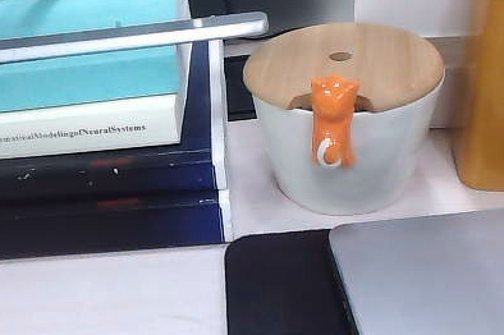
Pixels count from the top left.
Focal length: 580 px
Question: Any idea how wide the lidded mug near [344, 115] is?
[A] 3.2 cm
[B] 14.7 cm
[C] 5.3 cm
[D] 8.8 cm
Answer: D

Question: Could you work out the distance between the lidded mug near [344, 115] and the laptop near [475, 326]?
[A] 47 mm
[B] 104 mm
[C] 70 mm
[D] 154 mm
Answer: B

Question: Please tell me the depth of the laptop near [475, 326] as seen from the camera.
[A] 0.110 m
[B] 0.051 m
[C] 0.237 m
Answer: C

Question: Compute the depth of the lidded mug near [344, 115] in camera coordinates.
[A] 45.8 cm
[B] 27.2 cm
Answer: B

